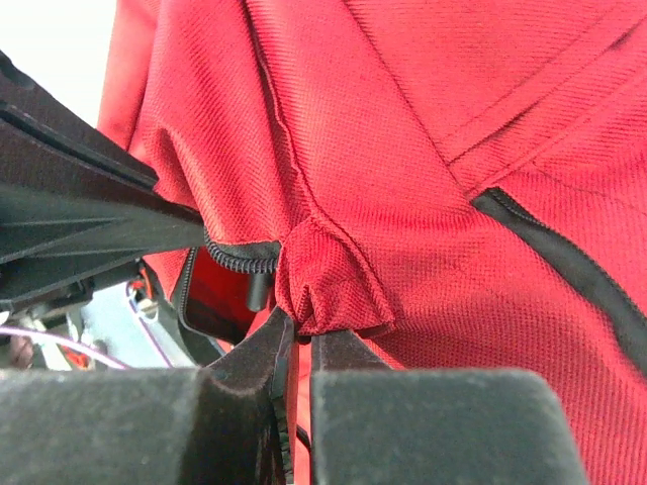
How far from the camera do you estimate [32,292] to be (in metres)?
0.135

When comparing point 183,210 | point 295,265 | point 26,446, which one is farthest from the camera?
point 183,210

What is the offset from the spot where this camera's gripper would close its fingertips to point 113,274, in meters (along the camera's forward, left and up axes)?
(0.295, 0.235, -0.013)

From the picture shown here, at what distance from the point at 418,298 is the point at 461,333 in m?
0.017

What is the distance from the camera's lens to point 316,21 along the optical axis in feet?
0.385

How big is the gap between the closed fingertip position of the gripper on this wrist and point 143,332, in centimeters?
49.7

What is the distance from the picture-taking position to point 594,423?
0.105 m

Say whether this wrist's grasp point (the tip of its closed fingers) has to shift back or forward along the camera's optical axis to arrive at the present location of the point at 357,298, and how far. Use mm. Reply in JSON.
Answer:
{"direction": "back", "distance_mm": 34}

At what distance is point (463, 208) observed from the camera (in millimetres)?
115

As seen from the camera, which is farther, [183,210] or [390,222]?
[183,210]

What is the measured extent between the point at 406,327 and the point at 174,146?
91mm

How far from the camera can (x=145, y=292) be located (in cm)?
50.8

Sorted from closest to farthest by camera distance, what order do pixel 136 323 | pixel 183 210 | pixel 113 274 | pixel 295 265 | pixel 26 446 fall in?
pixel 26 446, pixel 295 265, pixel 183 210, pixel 113 274, pixel 136 323

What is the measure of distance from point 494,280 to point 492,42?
0.065 m

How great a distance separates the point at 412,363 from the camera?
5.02 inches

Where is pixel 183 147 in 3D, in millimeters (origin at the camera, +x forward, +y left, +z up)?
(120, 44, 30)

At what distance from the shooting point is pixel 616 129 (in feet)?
0.321

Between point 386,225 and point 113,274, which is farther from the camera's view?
point 113,274

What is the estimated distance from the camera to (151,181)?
5.33 inches

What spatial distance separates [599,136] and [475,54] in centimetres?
3.9

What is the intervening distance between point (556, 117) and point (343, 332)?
3.12 inches

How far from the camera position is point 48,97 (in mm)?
113

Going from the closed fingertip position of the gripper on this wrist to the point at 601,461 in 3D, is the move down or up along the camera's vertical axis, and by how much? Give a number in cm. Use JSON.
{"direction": "down", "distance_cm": 3.9}

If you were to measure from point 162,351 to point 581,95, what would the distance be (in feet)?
1.767

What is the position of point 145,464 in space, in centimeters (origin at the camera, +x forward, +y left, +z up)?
(2.9, 1.3, -1.6)

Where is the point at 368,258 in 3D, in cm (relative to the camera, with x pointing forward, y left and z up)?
(11.5, -1.2, -0.4)

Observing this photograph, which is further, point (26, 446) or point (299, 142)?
point (299, 142)
